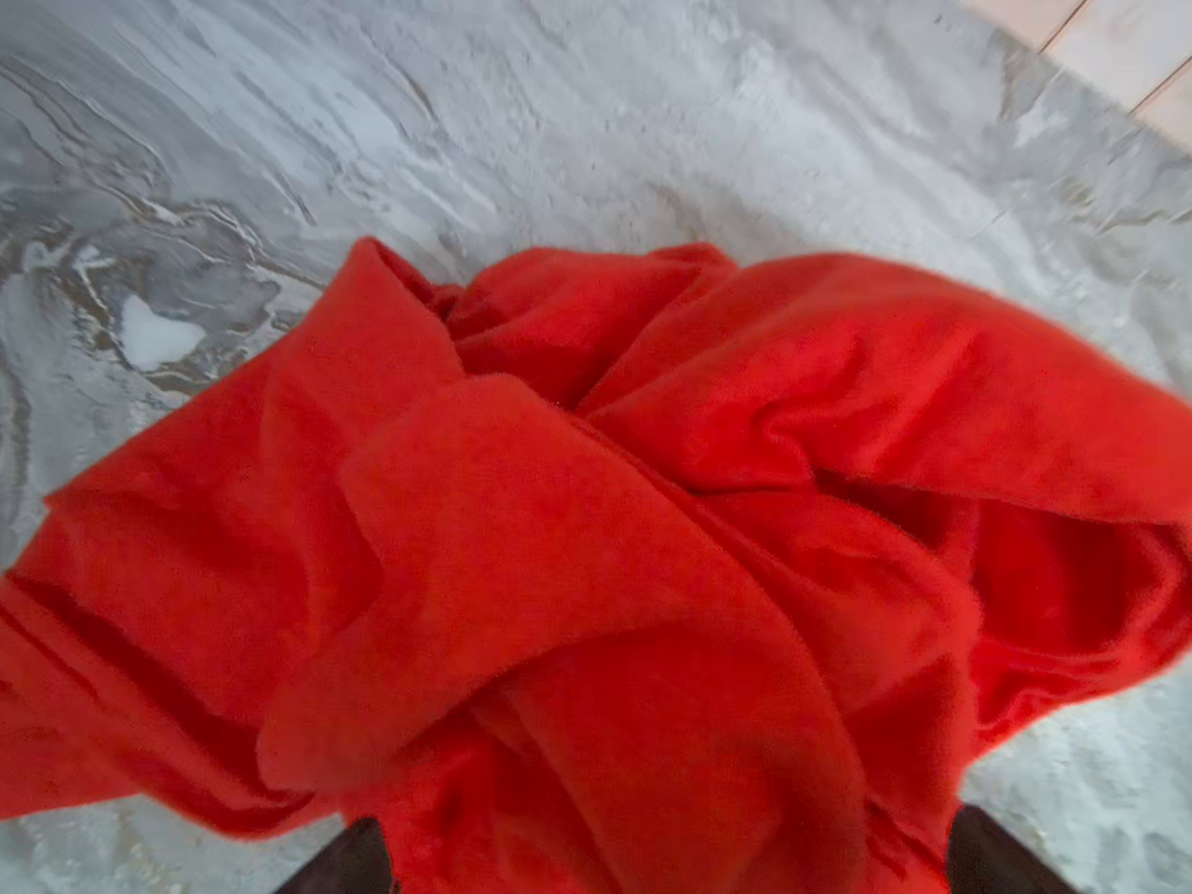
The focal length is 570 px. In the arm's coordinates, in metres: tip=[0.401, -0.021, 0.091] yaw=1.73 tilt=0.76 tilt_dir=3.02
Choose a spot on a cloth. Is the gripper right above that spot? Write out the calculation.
Cloth: pixel (661, 524)
Where the gripper would land: (662, 846)
Error right in the image ≈ -0.005 m
Error up in the image ≈ 0.047 m
Image right, in the arm's axes = (cos(yaw), sin(yaw)) = (cos(1.73), sin(1.73)) = (-0.159, 0.987)
Image up, in the arm's axes = (-sin(yaw), cos(yaw)) = (-0.987, -0.159)
Move = error right × image right + error up × image up = -0.005 × (-0.159, 0.987) + 0.047 × (-0.987, -0.159) = (-0.046, -0.012) m
Target = tip + move = (0.401, -0.021) + (-0.046, -0.012) = (0.355, -0.033) m
Length of the move = √((-0.046)² + (-0.012)²) = 0.048 m
Lined up (within 0.02 m)? 0.048 ≥ 0.02, so no
